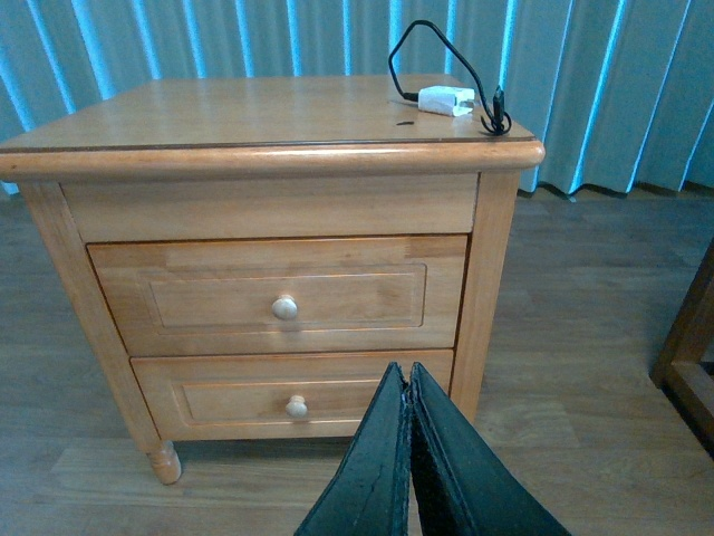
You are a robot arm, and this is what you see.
How far is the drawer at (184, 298) from where the picture was taken in centimeters? Answer in JSON. -> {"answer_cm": 46.1}
I'd like the real length of the drawer at (184, 298), please. [centimeters] Answer in JSON. -> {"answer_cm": 36.8}
